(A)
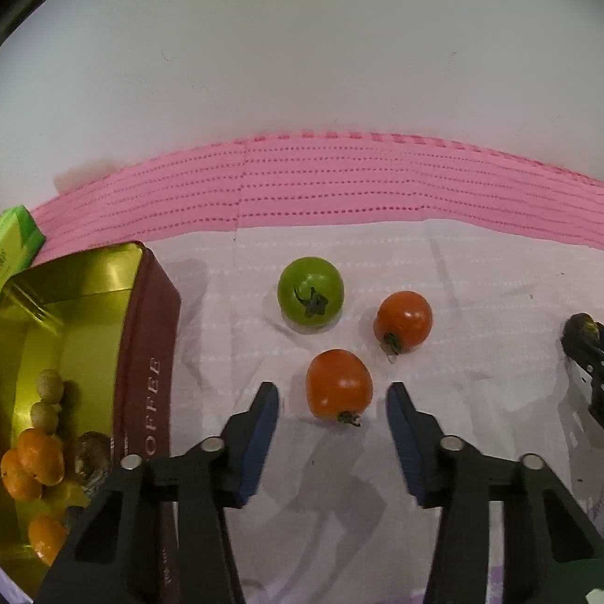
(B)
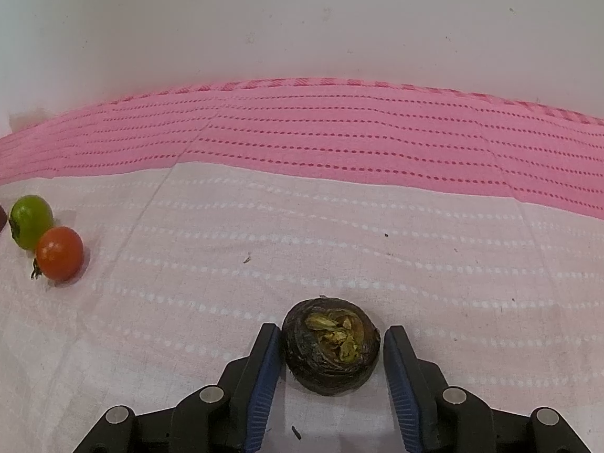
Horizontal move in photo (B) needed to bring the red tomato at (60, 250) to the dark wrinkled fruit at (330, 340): right.
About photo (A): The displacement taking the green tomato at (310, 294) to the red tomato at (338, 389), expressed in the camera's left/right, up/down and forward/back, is 14mm right, 43mm down and 17mm back.
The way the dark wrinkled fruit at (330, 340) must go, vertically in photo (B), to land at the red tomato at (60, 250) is up.
